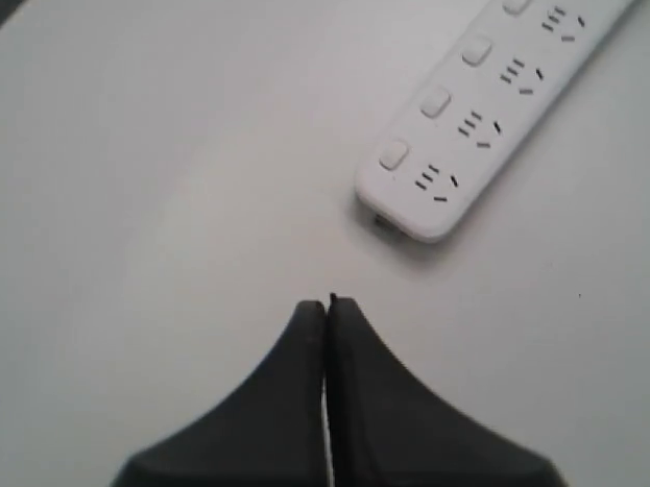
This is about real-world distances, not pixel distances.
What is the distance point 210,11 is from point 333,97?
12.0 centimetres

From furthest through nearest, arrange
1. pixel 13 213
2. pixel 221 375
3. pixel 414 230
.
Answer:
pixel 13 213, pixel 221 375, pixel 414 230

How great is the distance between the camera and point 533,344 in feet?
1.006

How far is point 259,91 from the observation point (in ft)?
1.181

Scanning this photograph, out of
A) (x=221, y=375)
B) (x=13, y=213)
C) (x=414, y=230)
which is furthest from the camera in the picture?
(x=13, y=213)

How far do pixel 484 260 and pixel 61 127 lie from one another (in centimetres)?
31.7

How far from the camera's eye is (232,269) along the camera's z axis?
0.343 meters

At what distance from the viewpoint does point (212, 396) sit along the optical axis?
332 mm

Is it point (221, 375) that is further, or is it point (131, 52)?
point (131, 52)

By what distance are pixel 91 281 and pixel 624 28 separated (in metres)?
0.390

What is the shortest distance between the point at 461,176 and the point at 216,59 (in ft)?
0.657

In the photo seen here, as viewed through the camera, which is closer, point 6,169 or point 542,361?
point 542,361

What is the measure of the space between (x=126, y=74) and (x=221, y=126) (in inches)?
3.52

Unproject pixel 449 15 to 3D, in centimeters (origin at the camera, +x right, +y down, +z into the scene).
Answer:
(8.5, -15.6, 34.7)

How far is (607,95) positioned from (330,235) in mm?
195

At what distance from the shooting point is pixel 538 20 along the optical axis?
0.310 meters

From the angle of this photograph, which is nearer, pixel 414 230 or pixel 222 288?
pixel 414 230

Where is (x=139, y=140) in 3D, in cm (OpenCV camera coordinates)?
(-13.4, -7.5, 37.0)

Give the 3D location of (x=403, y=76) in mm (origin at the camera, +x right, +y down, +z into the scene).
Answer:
(53, -113, 344)

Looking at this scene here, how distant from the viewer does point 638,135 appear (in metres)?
0.315

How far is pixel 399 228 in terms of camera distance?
328 millimetres

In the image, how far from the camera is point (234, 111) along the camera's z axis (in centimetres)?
36.1

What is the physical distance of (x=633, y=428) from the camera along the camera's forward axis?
0.293m
